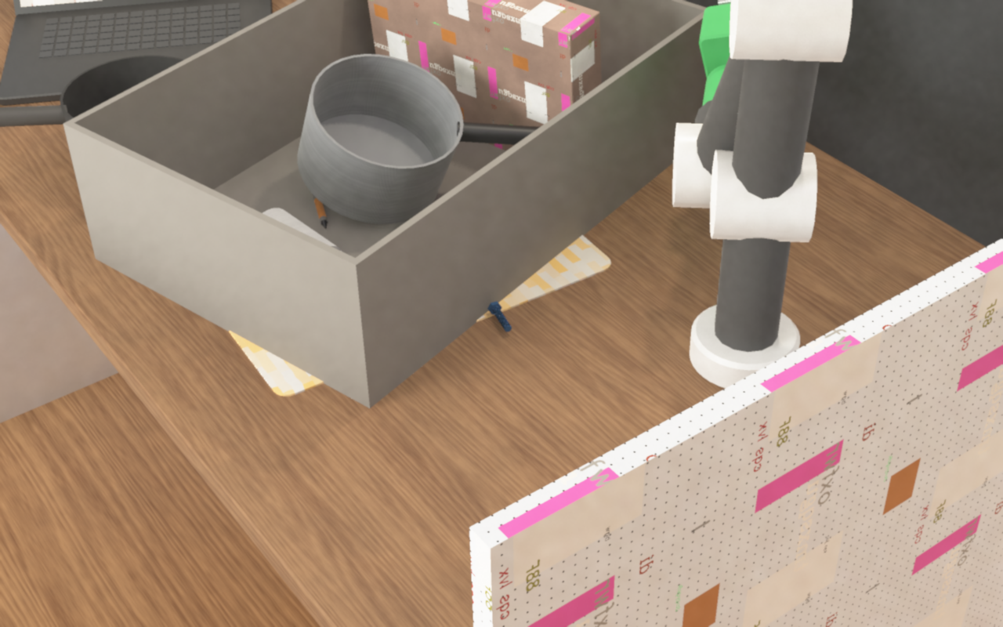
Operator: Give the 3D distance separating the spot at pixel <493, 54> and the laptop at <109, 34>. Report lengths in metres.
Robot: Around 0.61 m.
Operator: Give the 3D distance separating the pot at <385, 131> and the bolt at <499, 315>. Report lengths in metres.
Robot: Around 0.33 m.
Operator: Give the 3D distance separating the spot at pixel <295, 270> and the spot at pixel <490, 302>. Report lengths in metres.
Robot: Around 0.23 m.
